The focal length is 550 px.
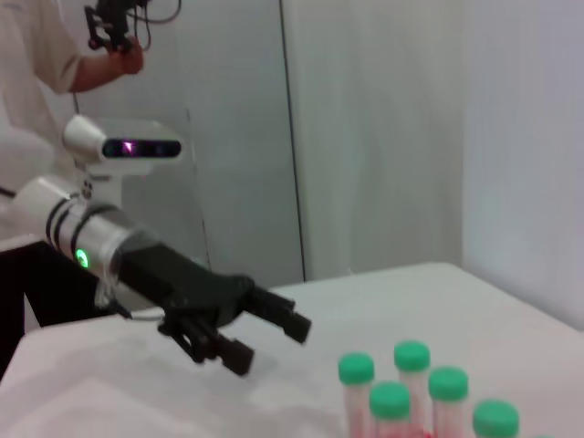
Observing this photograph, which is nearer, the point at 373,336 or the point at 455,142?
the point at 373,336

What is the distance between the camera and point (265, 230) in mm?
1854

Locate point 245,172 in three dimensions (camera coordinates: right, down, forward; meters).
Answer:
(-0.169, -0.159, 1.798)

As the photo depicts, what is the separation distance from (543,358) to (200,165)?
4.499 feet

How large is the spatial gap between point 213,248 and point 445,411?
1597 millimetres

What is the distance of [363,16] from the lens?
1.242 meters

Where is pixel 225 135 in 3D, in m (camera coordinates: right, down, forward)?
(-0.229, -0.273, 1.763)

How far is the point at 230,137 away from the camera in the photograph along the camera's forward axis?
1.765 meters

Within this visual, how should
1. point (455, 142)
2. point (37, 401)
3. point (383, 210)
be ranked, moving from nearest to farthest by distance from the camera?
point (37, 401) < point (455, 142) < point (383, 210)

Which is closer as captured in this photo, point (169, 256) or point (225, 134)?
point (169, 256)

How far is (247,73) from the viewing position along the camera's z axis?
1.715 meters

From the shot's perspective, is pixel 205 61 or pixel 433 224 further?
pixel 205 61

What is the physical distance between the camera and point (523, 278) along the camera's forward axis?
72.3 cm

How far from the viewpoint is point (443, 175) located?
1.037 m

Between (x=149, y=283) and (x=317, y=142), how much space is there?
1181 millimetres

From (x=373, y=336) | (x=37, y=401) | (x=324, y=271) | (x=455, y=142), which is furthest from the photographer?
(x=324, y=271)

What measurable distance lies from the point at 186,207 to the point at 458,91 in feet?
3.602

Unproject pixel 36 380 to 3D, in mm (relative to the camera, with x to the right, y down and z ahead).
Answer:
(-281, 171, 600)

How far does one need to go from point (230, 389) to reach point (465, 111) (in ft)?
1.615

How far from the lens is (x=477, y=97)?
29.46 inches

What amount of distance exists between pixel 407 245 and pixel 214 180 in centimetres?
81.5

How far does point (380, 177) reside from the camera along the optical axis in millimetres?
1262

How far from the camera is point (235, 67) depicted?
170.9 cm
